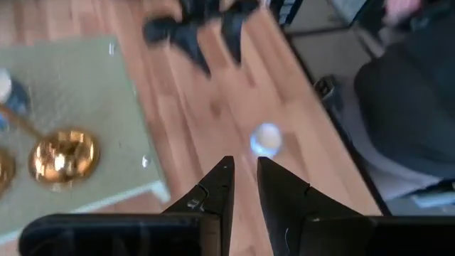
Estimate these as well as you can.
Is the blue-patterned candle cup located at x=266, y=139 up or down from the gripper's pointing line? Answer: down
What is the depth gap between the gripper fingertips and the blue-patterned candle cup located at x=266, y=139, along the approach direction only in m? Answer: 0.316
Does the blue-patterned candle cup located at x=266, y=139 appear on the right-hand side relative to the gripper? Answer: Yes
